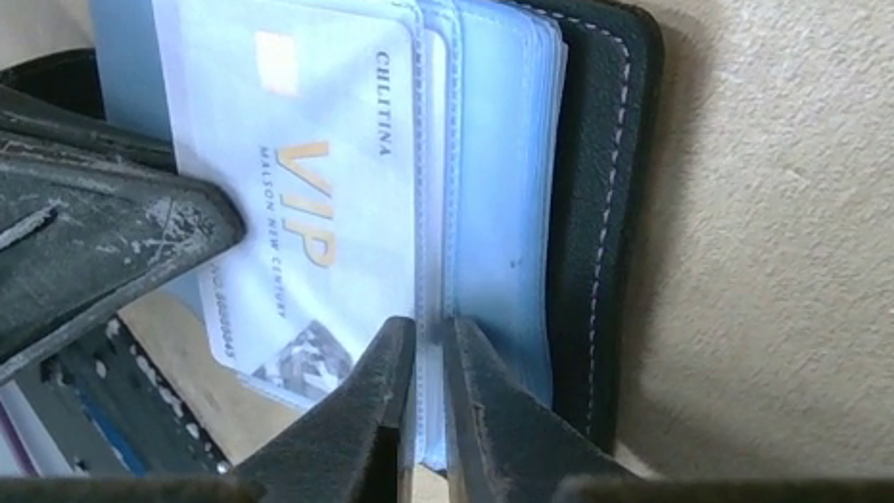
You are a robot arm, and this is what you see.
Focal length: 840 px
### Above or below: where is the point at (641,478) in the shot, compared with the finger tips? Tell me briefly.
The point at (641,478) appears below the finger tips in the shot.

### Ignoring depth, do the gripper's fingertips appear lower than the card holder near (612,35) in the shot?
Yes.

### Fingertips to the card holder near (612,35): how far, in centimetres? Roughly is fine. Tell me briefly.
6 centimeters.

